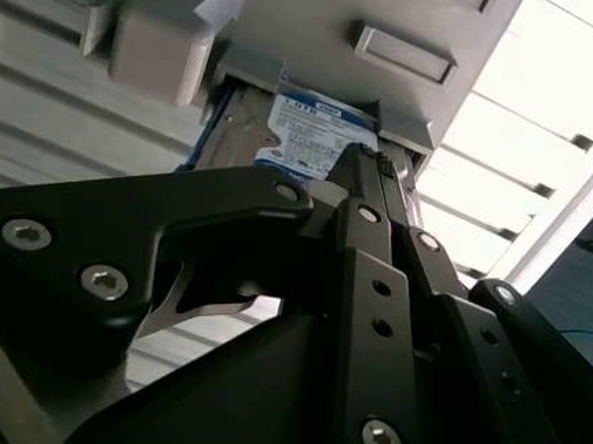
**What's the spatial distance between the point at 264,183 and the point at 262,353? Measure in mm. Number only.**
44

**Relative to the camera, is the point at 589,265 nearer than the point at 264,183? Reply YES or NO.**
NO

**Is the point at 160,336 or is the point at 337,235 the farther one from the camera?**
point at 160,336

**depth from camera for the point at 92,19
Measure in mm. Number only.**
275

